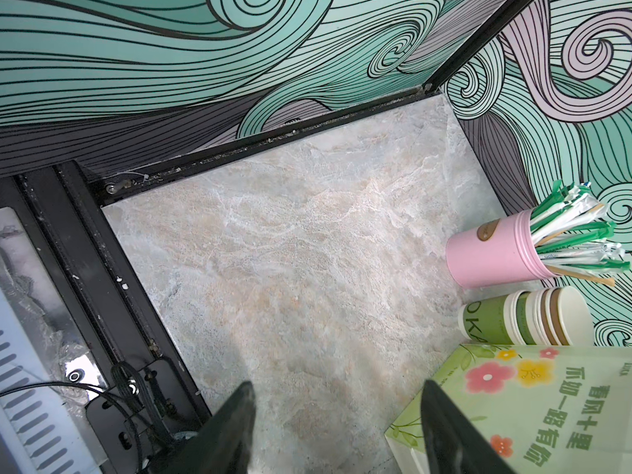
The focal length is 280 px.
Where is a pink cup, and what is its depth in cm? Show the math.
Pixel: (491, 255)
Edges: (450, 273), (533, 245)
Apparent size = √((533 - 450)² + (273 - 245)²) = 88 px
True size ≈ 14.8 cm
Depth = focal length × true size / apparent size = 280 × 14.8 / 88 = 47.1 cm
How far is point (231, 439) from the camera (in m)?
0.069
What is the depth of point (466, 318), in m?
0.498
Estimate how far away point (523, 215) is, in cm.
43.4
